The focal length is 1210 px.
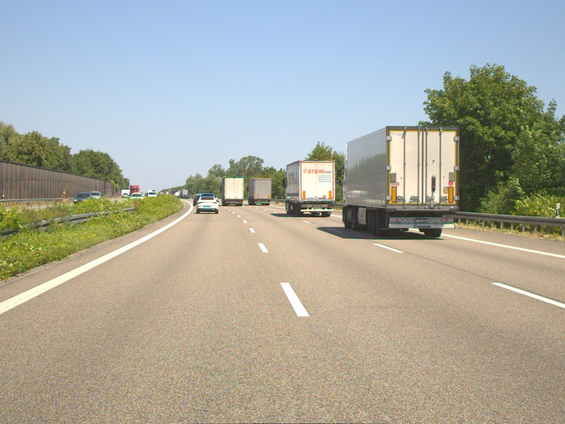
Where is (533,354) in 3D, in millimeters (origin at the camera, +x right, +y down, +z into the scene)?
(2423, 1364, 11694)

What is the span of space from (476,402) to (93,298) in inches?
371

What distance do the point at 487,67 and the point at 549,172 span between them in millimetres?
14575

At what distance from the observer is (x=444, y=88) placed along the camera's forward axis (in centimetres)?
7487

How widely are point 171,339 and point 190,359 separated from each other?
1558 mm

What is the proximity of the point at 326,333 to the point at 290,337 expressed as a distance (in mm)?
596

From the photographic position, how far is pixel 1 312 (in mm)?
15414

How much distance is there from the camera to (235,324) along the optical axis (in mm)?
14223

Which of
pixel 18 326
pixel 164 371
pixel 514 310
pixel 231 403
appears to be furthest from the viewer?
pixel 514 310

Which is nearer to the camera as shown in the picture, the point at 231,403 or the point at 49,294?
the point at 231,403

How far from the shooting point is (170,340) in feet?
41.5

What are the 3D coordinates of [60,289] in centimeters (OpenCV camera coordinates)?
(-353, 122, 1927)

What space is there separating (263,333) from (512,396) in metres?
4.49

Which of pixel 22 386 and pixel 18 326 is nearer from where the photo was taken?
pixel 22 386

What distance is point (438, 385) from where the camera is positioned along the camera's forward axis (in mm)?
9703

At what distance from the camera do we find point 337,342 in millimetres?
12475

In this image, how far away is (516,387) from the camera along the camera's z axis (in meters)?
9.75

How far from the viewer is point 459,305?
55.2 ft

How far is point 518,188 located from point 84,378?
51016 millimetres

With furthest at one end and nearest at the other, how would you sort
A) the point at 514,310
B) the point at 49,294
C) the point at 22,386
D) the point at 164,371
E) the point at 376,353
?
the point at 49,294 → the point at 514,310 → the point at 376,353 → the point at 164,371 → the point at 22,386

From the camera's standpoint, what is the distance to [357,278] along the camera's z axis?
21918 millimetres

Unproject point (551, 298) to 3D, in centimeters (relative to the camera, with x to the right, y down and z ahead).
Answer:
(405, 129, 1820)

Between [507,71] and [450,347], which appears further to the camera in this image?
[507,71]
